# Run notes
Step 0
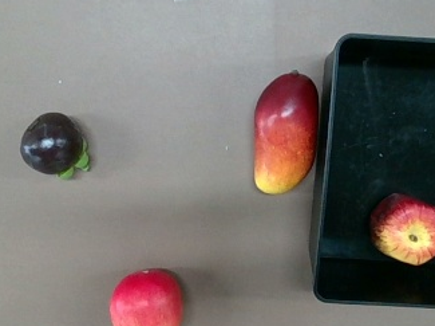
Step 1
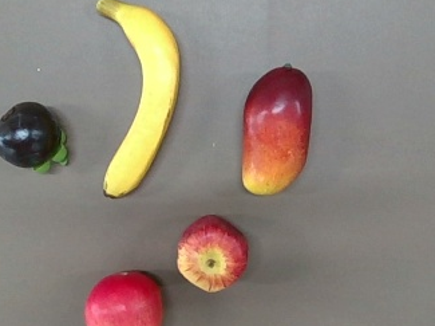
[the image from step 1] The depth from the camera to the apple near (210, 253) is 483 mm.
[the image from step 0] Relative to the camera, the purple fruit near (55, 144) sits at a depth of 509 mm.
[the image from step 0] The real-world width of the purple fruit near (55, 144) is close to 65 mm.
